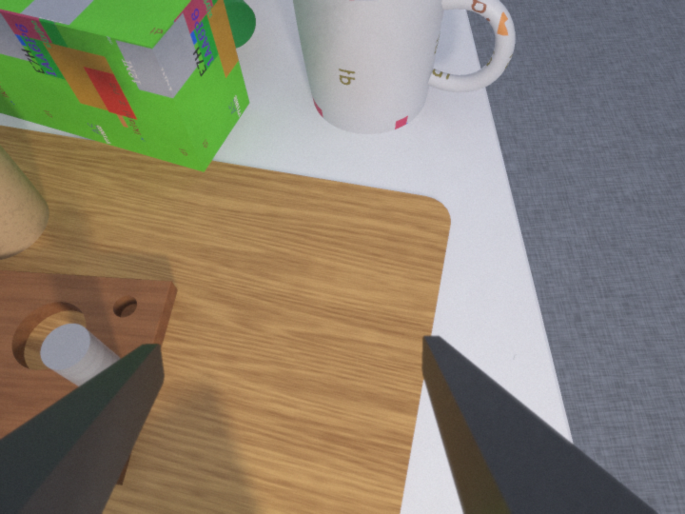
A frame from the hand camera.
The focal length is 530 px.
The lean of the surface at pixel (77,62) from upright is 0°.
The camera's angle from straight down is 31°.
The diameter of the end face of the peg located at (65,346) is 0.019 m.
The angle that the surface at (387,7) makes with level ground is 90°.
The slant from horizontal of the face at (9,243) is 87°.
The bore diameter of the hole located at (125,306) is 0.012 m.
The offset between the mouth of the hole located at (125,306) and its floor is 0.009 m.
